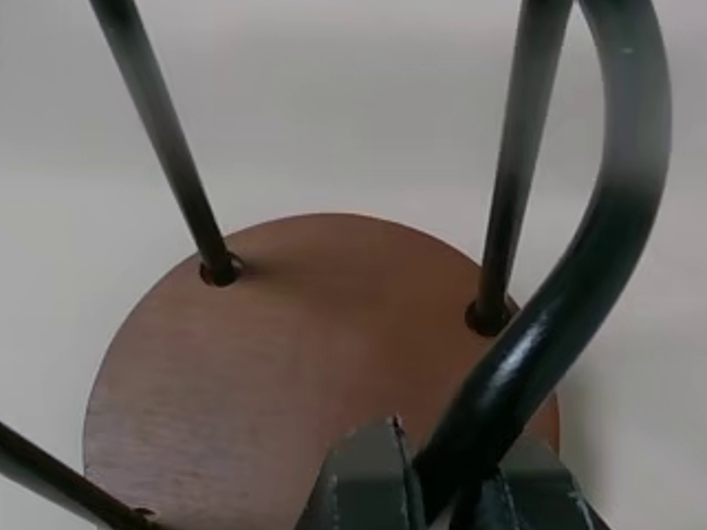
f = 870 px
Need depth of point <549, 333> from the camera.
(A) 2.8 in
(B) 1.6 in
A
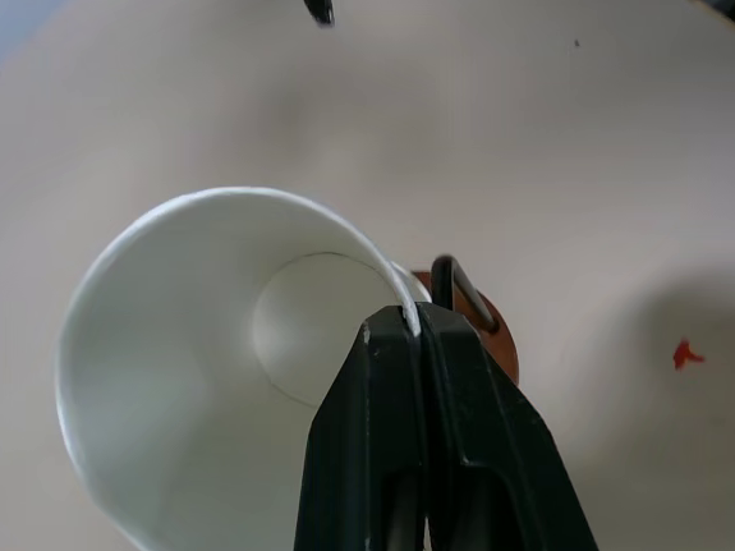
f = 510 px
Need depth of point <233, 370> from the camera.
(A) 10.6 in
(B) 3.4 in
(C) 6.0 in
C
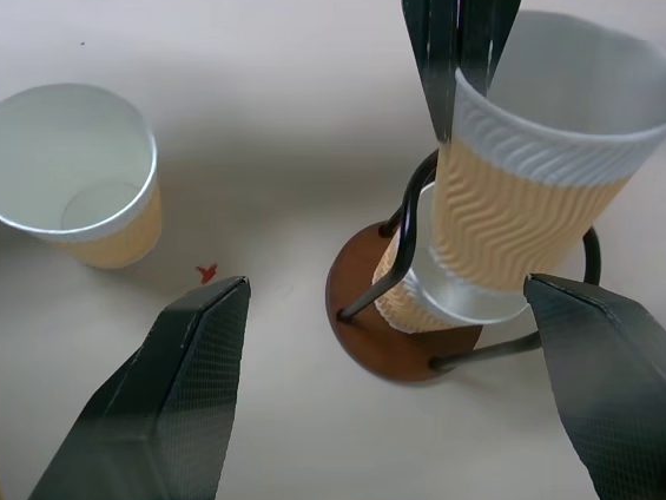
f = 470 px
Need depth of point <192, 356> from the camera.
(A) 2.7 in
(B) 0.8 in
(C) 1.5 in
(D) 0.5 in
A
